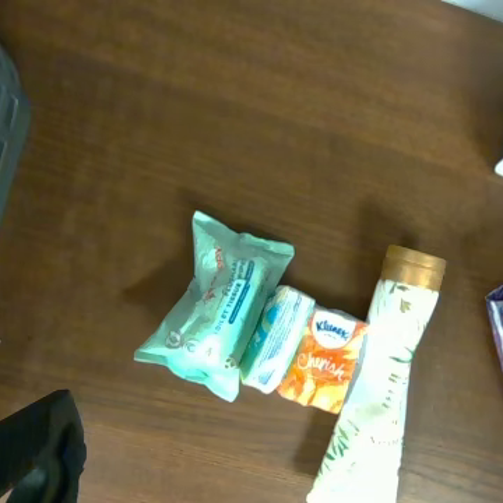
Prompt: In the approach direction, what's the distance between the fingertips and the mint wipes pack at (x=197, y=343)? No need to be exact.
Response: 0.19m.

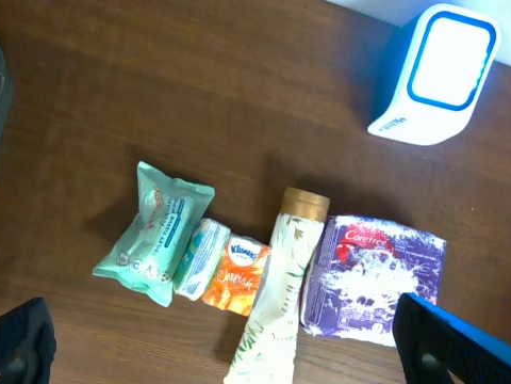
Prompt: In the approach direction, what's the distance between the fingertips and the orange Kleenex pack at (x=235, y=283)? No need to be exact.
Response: 0.20m.

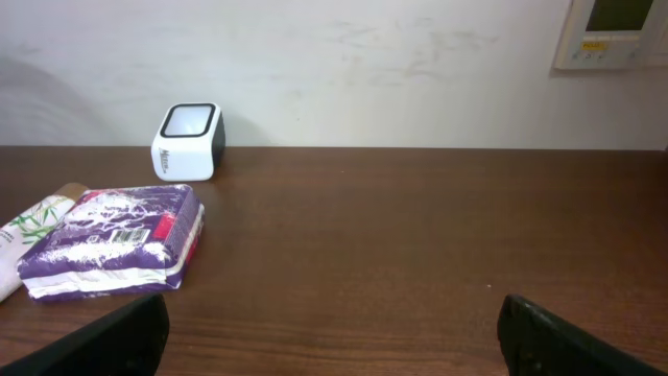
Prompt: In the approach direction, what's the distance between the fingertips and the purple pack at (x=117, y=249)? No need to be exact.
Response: 0.18m.

